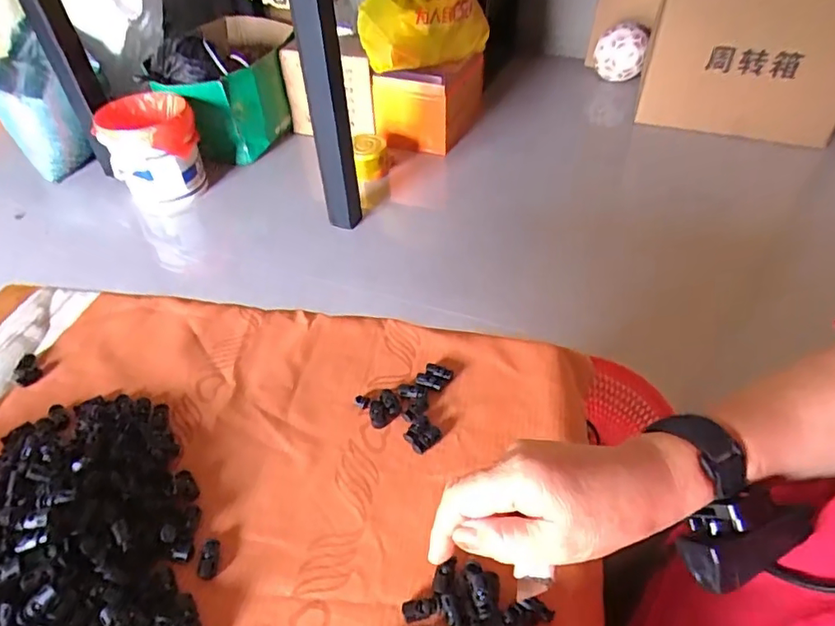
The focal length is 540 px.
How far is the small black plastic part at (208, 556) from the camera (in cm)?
41.5
